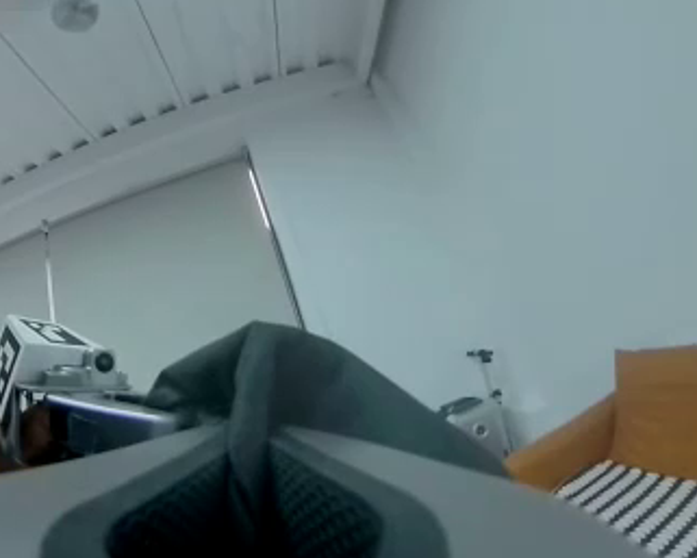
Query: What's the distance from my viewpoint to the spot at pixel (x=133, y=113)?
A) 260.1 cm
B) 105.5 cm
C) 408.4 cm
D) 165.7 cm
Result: D
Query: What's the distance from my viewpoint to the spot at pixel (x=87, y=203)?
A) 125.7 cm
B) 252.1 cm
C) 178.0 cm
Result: C
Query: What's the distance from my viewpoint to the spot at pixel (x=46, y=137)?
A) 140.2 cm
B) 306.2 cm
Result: A
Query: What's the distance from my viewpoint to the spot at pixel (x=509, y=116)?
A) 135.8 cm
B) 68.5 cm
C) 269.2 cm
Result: A
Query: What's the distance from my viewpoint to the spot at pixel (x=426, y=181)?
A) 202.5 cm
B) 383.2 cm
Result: A
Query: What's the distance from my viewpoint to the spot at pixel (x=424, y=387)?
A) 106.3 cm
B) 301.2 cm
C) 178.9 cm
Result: C
